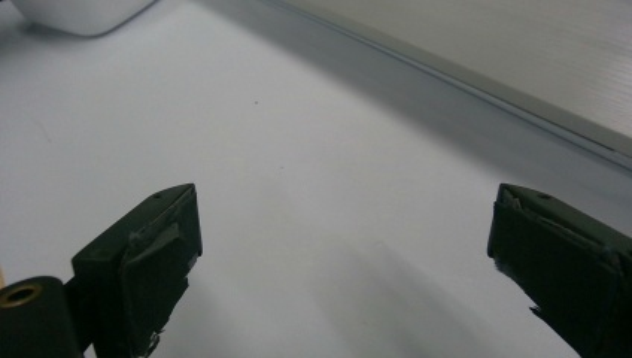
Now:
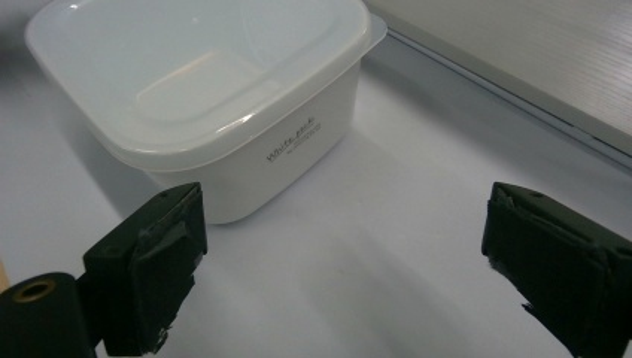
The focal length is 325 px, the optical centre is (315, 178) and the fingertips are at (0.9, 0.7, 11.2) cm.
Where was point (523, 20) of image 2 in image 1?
[542, 37]
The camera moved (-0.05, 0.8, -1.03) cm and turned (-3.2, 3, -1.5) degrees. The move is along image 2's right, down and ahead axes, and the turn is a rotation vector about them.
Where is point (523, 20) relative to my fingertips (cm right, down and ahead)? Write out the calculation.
Same point in image 1: (542, 37)
Lens distortion: small
With the camera's turn undone = (542, 37) rotated by (3.2, -3, 1.5) degrees = (527, 26)
Parallax in y = 26 - 20 = 6 px, too small to triangulate
Depth by eye ~ 20.3 cm
Right of the camera ~ 13.2 cm
Down from the camera ~ -10.0 cm
From the fingertips = (right, down, depth) - fingertips = (13.2, -10.0, 20.3) - (0.9, 0.7, 11.2) = (12.3, -10.7, 9.1) cm
Would the fingertips close on that exact spot? no
